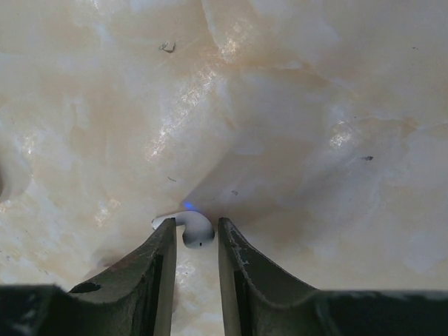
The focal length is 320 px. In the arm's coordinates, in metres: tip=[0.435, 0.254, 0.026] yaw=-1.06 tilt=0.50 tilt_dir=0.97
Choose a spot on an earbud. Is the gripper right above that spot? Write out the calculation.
Earbud: at (198, 236)
Where the gripper would land: (198, 222)
Error right in the image ≈ 0.001 m
Error up in the image ≈ -0.007 m
Image right, in the arm's axes = (cos(yaw), sin(yaw)) = (cos(-1.06), sin(-1.06)) = (0.489, -0.872)
Image up, in the arm's axes = (-sin(yaw), cos(yaw)) = (0.872, 0.489)
Move = error right × image right + error up × image up = 0.001 × (0.489, -0.872) + (-0.007) × (0.872, 0.489) = (-0.006, -0.004) m
Target = tip + move = (0.435, 0.254) + (-0.006, -0.004) = (0.429, 0.250) m
Distance to move = √((-0.006)² + (-0.004)²) = 0.007 m
Lined up (within 0.02 m)? 0.007 < 0.02, so yes
